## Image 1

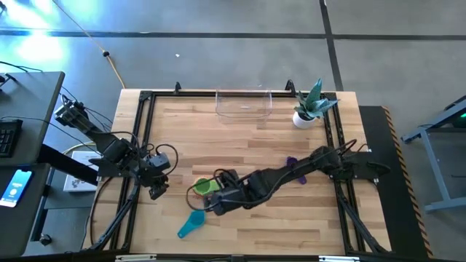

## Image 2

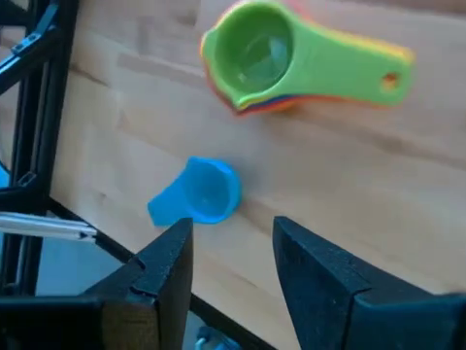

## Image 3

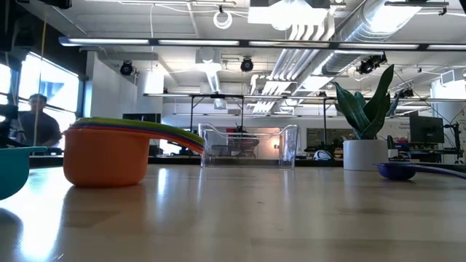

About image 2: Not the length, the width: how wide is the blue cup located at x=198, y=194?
6.5 centimeters

